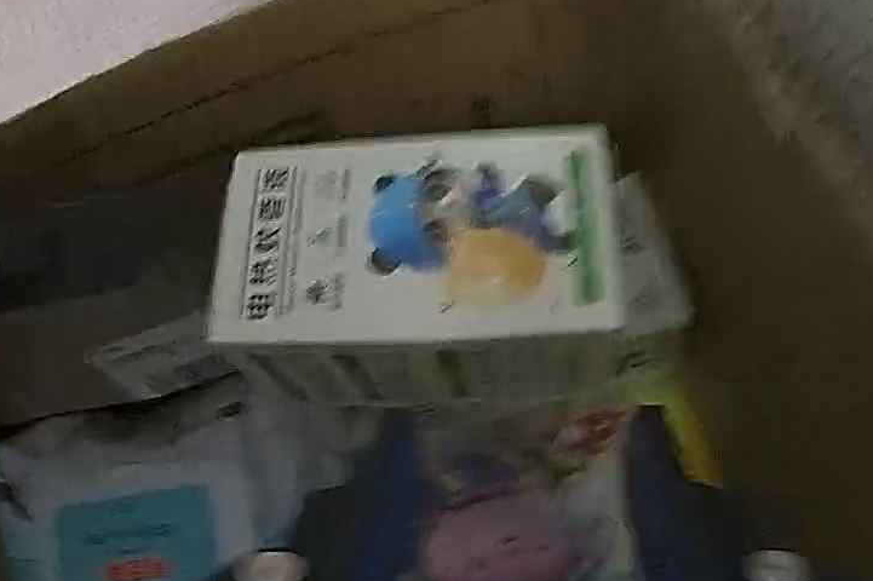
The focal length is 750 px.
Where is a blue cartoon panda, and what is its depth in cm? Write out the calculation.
Pixel: (419, 208)
Opposite edges: (369, 224), (555, 199)
Size in pixels = √((555 - 369)² + (224 - 199)²) = 188 px
Real size ≈ 4.0 cm
Distance = focal length × real size / size in pixels = 750 × 4.0 / 188 = 16.0 cm
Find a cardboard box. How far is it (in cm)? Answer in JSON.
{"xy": [815, 384], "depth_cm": 15.2}
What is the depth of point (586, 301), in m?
0.15
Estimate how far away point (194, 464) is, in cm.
24.9
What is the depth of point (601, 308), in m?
0.15
